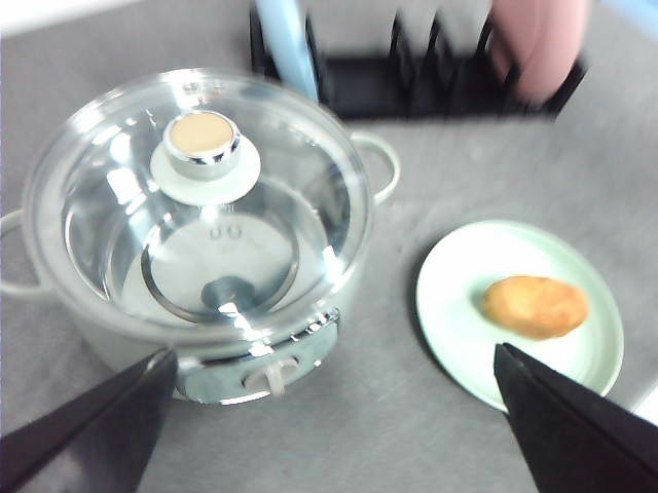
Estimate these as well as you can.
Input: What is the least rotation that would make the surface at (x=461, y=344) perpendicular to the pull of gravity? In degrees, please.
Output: 2
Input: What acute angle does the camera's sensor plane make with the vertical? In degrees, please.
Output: 57
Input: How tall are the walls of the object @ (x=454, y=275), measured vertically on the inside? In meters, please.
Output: 0.02
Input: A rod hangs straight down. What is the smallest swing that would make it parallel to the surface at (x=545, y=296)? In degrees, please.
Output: 84
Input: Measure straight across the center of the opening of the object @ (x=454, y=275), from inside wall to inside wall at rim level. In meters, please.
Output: 0.19
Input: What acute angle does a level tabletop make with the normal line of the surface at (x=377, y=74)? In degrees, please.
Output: 88
